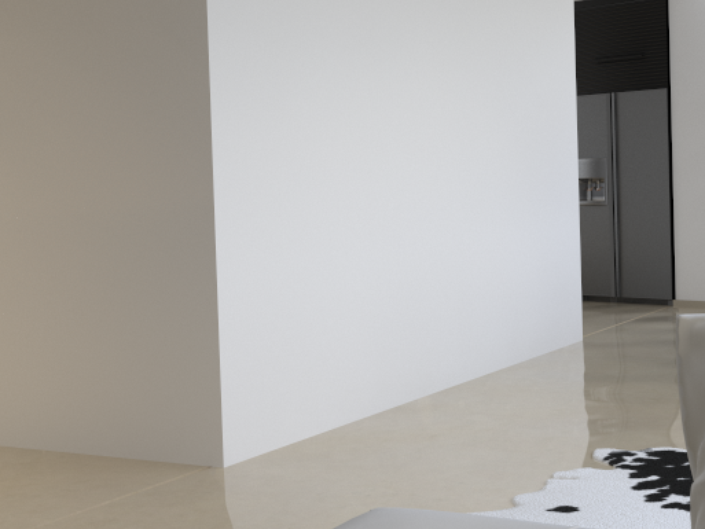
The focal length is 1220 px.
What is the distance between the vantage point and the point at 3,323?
5419 millimetres

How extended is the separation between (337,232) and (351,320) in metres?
0.42

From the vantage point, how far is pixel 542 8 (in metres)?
7.47

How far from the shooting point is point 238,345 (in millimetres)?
4910

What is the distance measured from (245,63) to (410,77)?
4.42 feet

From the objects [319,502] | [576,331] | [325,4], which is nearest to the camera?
[319,502]

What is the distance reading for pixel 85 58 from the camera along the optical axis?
5068 millimetres

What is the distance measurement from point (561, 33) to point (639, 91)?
2.45m

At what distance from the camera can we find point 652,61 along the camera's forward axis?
32.4 ft

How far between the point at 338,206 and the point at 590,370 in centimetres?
208

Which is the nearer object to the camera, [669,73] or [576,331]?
[576,331]

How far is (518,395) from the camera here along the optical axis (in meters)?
6.12

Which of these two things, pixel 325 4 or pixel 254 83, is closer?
pixel 254 83

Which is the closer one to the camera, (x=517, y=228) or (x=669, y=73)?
(x=517, y=228)

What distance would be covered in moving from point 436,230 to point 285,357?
4.75 feet

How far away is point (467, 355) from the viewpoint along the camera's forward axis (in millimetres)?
6620

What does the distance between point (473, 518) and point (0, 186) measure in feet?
12.2

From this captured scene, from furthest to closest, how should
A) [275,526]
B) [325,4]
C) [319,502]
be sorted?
[325,4] > [319,502] > [275,526]

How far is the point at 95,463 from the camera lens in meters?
5.03

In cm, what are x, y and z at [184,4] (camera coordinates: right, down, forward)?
(-65, -101, 478)

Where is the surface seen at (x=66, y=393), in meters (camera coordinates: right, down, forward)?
(-1.18, 0.54, 5.25)

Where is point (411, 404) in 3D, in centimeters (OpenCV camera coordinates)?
(29, 69, 600)

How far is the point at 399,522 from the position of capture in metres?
2.13
